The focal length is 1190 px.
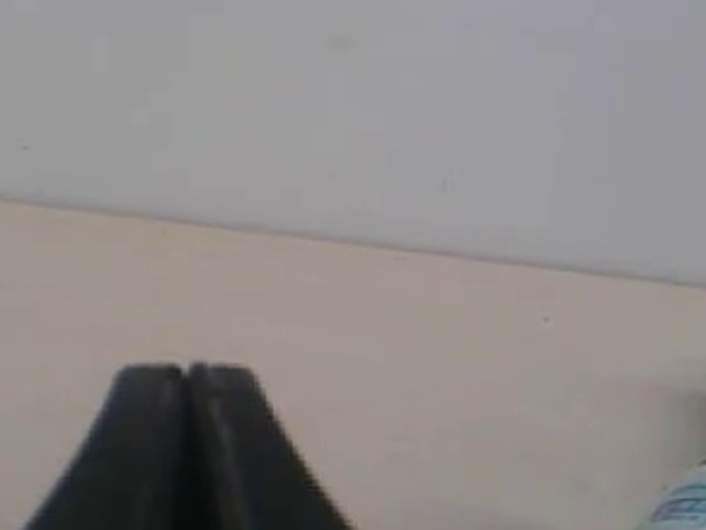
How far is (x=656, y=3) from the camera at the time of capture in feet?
2.253

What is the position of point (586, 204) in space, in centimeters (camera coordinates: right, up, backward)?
(14.0, 3.8, -75.2)

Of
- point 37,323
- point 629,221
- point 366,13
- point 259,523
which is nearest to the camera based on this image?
point 259,523

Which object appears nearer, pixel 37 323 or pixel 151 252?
pixel 37 323

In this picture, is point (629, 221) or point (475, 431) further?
point (629, 221)

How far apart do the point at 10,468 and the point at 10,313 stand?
0.122 metres

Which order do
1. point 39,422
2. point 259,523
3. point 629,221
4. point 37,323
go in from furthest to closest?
1. point 629,221
2. point 37,323
3. point 39,422
4. point 259,523

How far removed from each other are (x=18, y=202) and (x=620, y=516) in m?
0.368

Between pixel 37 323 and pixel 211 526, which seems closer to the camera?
pixel 211 526

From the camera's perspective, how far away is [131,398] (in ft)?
0.351

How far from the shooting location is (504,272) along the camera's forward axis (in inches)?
29.52

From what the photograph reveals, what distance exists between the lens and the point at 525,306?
715 mm

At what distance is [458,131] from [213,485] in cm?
62.8

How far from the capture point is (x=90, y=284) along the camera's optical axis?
2.033 feet

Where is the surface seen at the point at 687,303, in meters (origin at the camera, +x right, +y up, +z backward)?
(0.199, -0.021, -0.766)

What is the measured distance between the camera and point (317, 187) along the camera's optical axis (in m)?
0.715

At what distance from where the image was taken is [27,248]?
639 mm

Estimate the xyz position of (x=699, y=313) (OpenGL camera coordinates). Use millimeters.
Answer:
(203, -26, -755)

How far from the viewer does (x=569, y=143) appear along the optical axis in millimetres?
727

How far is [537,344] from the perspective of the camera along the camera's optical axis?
26.53 inches

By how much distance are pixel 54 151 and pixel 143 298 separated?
0.384 ft

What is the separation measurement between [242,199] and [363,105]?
9.2 cm

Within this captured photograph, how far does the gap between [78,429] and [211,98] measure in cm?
23.6
